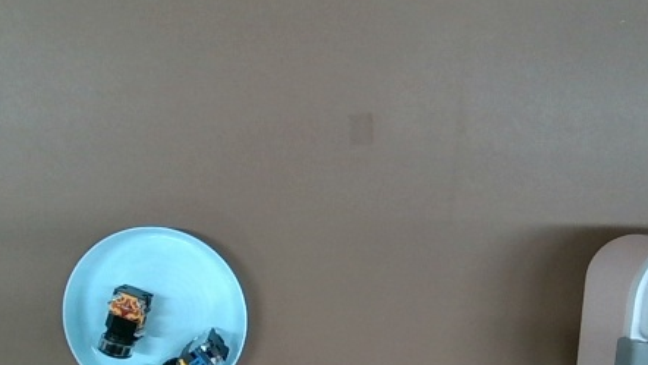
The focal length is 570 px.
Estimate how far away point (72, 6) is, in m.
0.536
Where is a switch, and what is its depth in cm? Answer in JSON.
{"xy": [125, 320], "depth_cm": 55.2}
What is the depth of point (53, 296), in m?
0.583
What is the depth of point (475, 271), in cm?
56.9
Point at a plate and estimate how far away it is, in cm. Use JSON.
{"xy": [175, 279], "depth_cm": 57.4}
